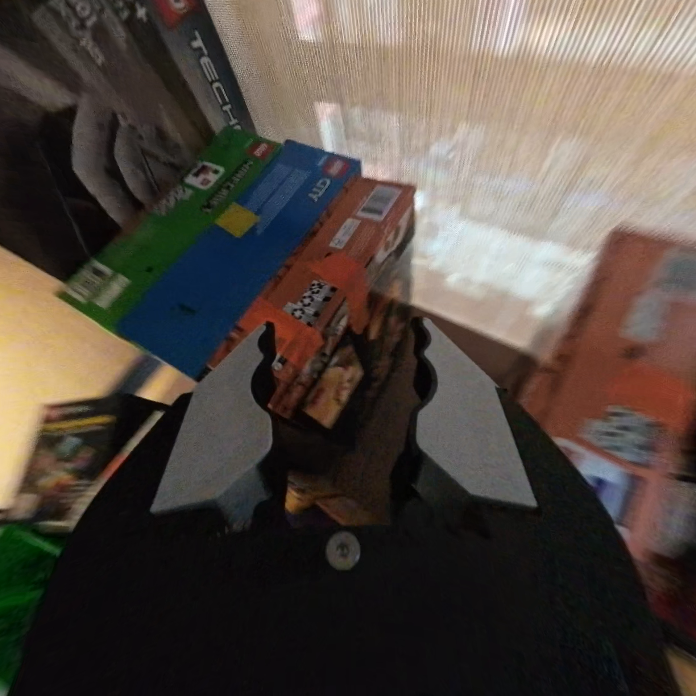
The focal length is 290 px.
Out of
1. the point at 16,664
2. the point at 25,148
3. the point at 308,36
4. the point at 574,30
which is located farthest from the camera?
the point at 16,664

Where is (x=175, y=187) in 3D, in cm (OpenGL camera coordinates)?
(-15.4, 14.3, -26.0)

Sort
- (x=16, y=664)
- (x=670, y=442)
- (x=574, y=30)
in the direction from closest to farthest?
(x=670, y=442)
(x=574, y=30)
(x=16, y=664)

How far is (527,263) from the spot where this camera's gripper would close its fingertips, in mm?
255

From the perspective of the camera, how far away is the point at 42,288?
64.2 centimetres

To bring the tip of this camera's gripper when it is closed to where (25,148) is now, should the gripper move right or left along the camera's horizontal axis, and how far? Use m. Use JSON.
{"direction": "left", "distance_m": 0.210}

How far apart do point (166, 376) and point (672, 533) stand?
63.6 centimetres

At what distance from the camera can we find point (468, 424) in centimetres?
7.9

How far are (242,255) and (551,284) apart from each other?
310 millimetres

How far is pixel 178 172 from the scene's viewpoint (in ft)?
0.911

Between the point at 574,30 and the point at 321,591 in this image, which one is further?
the point at 574,30

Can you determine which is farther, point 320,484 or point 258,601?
point 320,484

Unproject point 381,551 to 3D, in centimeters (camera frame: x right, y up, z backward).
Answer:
(0.6, -3.5, -5.0)

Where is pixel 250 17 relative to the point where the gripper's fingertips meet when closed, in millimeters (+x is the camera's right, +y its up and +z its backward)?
(-81, 265, -93)

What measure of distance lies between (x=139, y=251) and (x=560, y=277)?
39.1 centimetres

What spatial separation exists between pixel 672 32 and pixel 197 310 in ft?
0.998

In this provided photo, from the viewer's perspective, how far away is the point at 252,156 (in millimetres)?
266

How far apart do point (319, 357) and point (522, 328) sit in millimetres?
327

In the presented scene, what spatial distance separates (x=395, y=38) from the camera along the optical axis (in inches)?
8.17

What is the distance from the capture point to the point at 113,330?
21.3cm

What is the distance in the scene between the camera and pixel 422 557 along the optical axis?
0.049 m

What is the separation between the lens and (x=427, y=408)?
84 millimetres

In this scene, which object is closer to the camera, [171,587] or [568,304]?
[171,587]

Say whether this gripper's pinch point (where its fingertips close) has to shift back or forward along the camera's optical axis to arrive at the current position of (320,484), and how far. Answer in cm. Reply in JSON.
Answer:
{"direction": "forward", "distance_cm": 15.7}

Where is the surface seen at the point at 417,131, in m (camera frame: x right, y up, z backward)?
(0.060, 0.187, -0.252)

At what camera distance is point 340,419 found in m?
0.288
